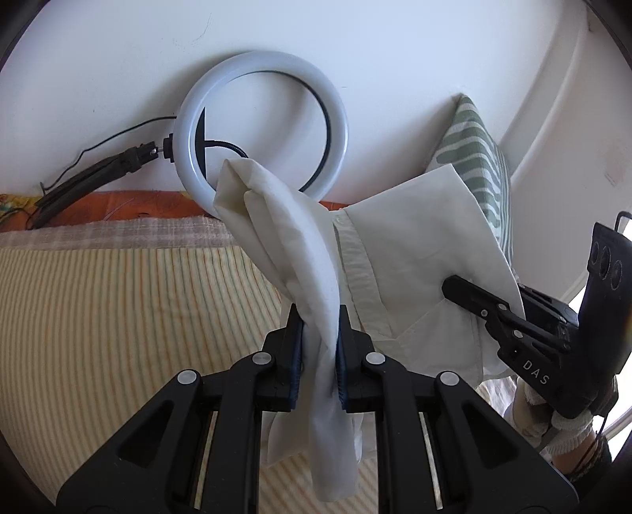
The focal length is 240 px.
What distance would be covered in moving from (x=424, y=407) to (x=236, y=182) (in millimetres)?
130

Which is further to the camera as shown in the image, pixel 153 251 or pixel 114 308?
pixel 153 251

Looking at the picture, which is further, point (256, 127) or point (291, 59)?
point (256, 127)

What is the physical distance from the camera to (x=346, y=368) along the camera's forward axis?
0.07 metres

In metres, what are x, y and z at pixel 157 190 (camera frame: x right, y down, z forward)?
(-0.240, -0.090, 0.305)

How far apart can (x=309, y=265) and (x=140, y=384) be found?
0.17 meters

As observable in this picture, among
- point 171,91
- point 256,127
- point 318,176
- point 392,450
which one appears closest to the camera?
point 392,450

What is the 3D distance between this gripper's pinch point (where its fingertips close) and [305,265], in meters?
0.04

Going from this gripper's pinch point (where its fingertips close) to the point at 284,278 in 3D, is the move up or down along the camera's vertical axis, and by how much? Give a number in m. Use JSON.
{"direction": "up", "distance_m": 0.022}

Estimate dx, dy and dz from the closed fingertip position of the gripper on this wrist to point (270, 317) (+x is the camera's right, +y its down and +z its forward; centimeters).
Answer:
(-4.8, 3.6, 11.4)

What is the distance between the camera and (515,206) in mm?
960

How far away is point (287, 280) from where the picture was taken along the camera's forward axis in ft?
0.35

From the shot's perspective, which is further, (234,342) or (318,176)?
(318,176)

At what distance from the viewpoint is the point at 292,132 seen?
0.35 meters

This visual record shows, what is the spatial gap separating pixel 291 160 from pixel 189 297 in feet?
0.90

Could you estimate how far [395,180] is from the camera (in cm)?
58.6

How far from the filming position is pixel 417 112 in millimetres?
440

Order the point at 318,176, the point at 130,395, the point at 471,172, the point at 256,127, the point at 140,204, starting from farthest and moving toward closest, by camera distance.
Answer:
1. the point at 471,172
2. the point at 318,176
3. the point at 256,127
4. the point at 140,204
5. the point at 130,395

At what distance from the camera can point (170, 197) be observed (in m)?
0.31

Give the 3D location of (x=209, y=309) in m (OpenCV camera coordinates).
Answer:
(-0.105, 0.058, 0.217)

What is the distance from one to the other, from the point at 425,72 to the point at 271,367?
548 mm

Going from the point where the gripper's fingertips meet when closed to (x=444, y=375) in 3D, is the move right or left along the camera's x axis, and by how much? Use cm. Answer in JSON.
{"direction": "right", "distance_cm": 4.3}

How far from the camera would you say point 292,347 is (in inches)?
3.24

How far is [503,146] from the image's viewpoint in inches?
29.49

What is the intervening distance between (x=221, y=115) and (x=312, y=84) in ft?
0.43

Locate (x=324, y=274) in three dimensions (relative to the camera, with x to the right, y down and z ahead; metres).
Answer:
(0.004, 0.011, 0.104)

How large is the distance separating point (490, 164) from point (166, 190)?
730 millimetres
